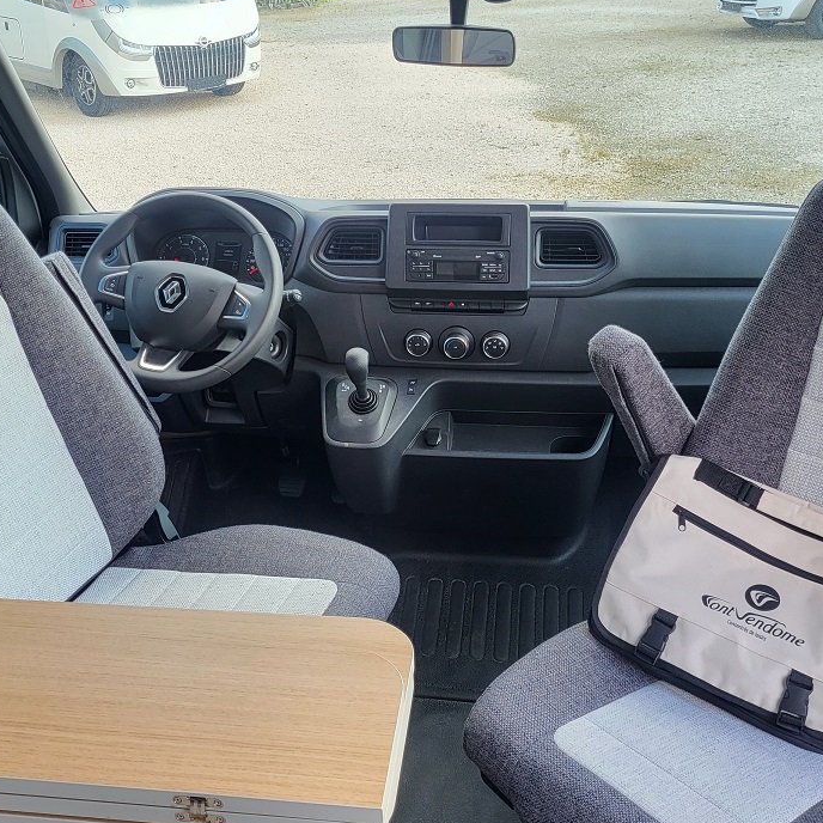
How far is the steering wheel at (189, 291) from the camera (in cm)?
198.8
